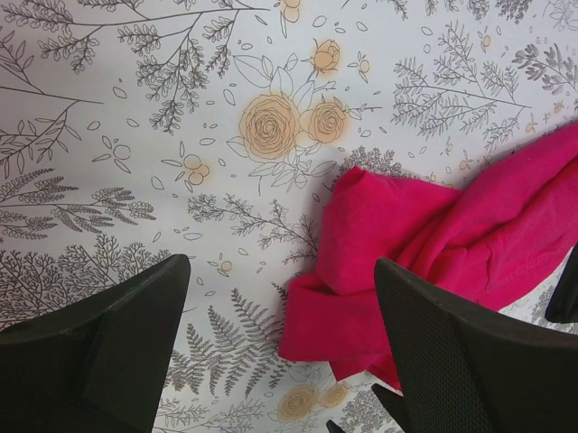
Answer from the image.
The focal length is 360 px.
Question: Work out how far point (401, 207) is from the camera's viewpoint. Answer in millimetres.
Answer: Its depth is about 255 millimetres.

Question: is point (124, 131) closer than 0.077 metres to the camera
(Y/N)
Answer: N

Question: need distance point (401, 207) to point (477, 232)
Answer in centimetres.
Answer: 10.2 centimetres

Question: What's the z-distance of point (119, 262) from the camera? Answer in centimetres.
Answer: Somewhere near 20.1 centimetres.

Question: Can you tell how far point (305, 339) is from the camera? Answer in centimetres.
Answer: Point (305, 339) sits about 24.6 centimetres away.

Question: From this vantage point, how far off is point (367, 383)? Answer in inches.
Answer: The depth is 13.6 inches.

